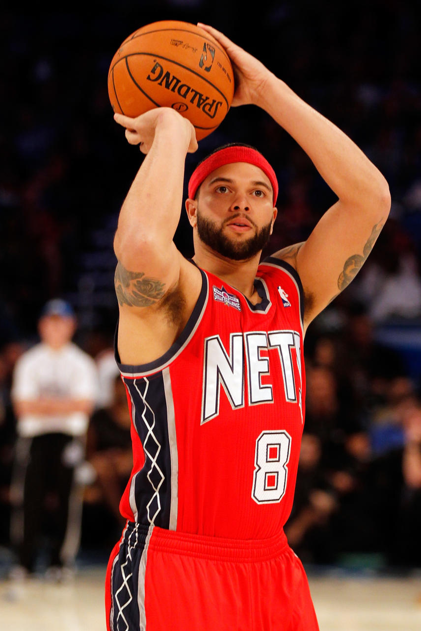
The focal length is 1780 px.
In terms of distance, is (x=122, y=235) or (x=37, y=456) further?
(x=37, y=456)

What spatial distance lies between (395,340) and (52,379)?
511 cm

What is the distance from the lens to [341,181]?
20.9ft

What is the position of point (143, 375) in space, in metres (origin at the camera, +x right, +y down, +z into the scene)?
(-0.21, 0.19, 5.62)

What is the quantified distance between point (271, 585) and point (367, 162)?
1654 mm

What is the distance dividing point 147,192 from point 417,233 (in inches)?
713

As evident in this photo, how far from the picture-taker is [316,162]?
6.37 meters

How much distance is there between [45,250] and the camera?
23.5 meters

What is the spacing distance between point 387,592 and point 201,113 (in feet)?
33.6

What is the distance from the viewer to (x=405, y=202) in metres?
23.7

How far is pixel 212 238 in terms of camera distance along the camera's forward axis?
6320 millimetres

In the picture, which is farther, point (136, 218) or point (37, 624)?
point (37, 624)

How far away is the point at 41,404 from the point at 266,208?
10925 mm

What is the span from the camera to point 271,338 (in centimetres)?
604

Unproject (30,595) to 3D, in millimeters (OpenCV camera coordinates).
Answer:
(-1588, 2472, 15699)

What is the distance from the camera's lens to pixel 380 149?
24.9 meters

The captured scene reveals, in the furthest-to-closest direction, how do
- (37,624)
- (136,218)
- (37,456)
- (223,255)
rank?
(37,456) > (37,624) > (223,255) > (136,218)

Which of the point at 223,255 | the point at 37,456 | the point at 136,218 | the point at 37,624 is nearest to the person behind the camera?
the point at 136,218

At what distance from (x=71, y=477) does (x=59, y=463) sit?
18 cm

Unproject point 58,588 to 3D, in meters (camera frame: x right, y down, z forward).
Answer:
(-1.37, 2.46, 16.05)

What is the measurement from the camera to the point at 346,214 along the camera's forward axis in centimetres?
651

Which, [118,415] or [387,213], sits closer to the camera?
[387,213]

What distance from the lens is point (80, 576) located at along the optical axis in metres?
17.2
